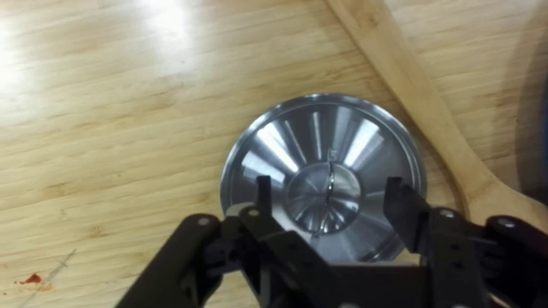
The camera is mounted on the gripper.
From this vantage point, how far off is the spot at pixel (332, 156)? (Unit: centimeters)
17.7 centimeters

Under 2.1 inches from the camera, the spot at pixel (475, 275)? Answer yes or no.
no

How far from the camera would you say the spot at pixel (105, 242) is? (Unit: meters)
0.198 meters

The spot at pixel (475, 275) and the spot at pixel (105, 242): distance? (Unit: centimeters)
19.8 centimeters

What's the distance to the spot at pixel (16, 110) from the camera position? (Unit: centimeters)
17.7 centimeters

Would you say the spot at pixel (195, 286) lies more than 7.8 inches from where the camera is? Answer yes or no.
no

